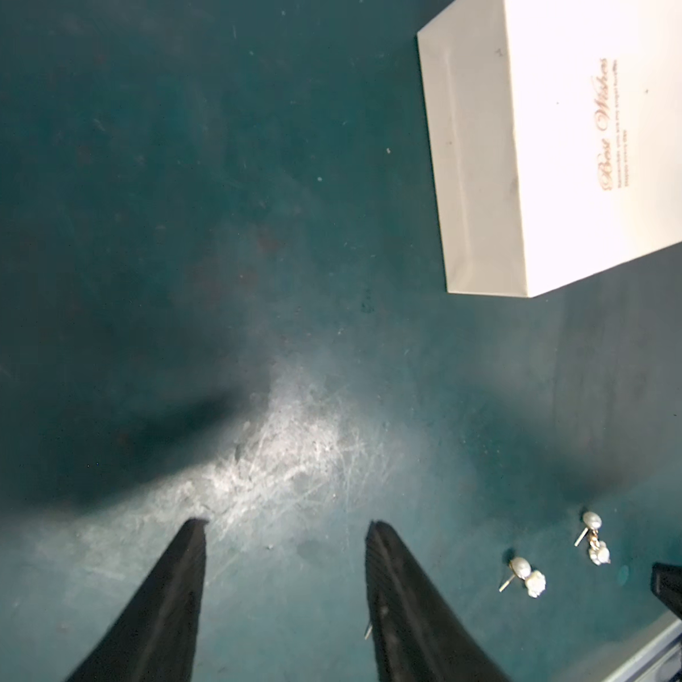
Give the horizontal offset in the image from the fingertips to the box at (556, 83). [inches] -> Right by 3.3 in
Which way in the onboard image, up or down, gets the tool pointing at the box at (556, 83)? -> Up
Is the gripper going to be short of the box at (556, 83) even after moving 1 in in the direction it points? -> Yes
